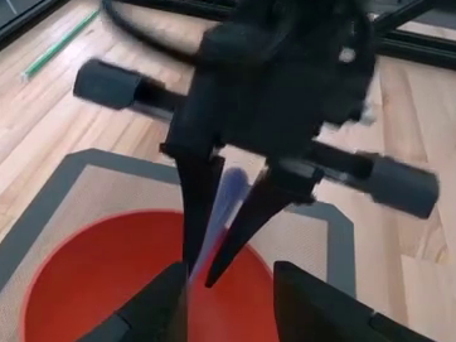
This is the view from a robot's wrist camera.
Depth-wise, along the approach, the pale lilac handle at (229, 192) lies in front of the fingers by 0.152 m.
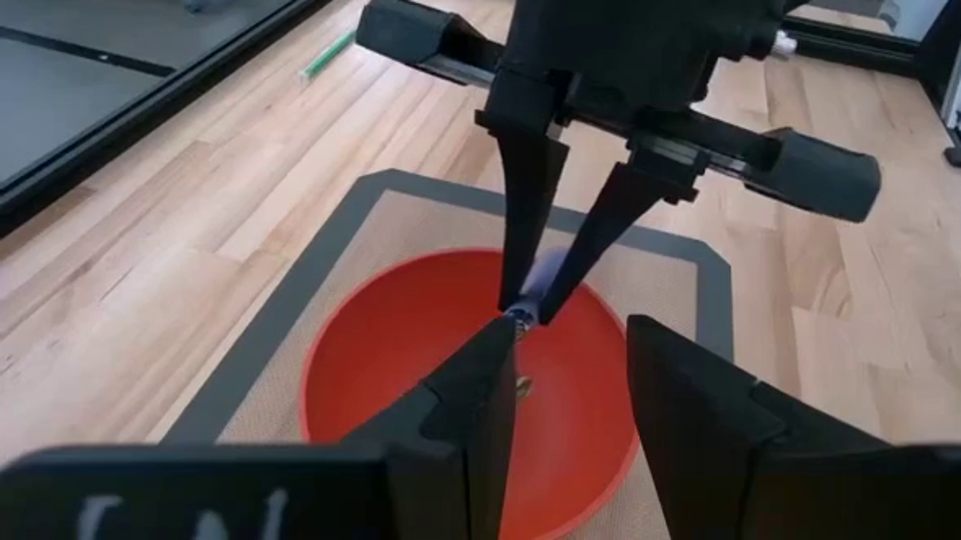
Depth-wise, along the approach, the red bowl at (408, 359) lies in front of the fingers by 0.158 m.
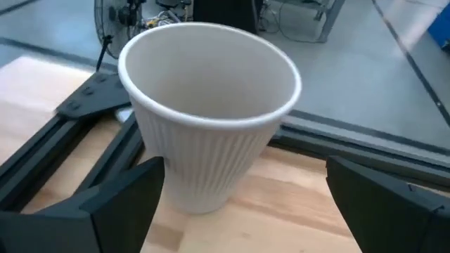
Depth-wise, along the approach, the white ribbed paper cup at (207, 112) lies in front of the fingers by 0.054 m.
